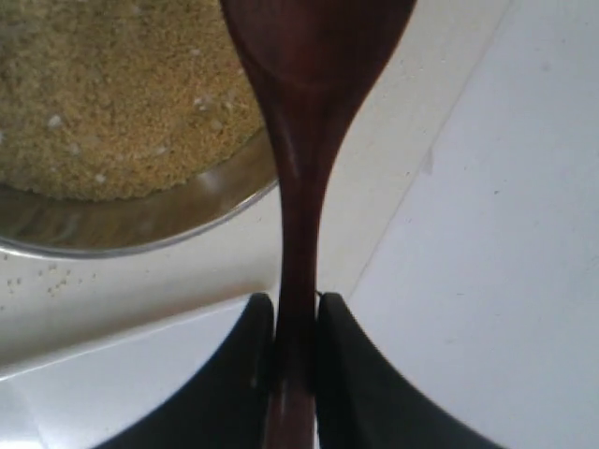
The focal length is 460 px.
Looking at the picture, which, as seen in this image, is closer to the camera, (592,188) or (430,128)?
(592,188)

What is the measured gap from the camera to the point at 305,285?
0.326ft

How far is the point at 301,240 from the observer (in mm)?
98

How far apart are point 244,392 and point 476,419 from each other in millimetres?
409

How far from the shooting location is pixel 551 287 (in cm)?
34.5

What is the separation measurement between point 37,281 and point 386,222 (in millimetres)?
303

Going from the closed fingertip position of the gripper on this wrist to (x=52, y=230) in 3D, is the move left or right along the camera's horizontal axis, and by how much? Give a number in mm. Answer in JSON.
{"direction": "left", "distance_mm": 69}

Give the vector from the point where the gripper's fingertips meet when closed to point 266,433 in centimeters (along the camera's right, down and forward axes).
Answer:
(-0.6, 1.8, -1.9)

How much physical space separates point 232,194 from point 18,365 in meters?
0.161

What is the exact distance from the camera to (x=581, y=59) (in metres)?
0.305

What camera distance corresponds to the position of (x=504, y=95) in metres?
0.346

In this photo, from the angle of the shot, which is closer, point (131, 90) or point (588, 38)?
point (131, 90)

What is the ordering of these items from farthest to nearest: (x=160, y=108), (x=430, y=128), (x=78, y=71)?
(x=430, y=128) → (x=160, y=108) → (x=78, y=71)

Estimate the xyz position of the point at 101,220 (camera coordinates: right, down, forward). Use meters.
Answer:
(-0.062, 0.005, 0.148)

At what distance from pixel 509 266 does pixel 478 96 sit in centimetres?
13.5

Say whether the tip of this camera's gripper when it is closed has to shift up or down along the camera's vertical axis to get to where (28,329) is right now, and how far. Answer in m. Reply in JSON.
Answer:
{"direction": "down", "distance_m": 0.030}

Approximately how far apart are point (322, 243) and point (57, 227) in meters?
0.266

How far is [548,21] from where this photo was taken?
0.316 metres

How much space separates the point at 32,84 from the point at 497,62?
0.322 metres

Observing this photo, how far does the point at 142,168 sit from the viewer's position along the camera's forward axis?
15.8 cm

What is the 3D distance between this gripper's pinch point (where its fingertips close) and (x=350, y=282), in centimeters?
36.6

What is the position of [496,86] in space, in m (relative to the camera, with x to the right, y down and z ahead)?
(0.149, -0.089, 0.350)

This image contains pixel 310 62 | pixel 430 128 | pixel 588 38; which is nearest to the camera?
pixel 310 62

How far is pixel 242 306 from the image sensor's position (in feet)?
1.154

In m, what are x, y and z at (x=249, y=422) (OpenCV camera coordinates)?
(-0.007, 0.031, 0.066)

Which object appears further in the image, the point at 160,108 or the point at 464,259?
the point at 464,259

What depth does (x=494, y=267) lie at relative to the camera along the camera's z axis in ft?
1.232
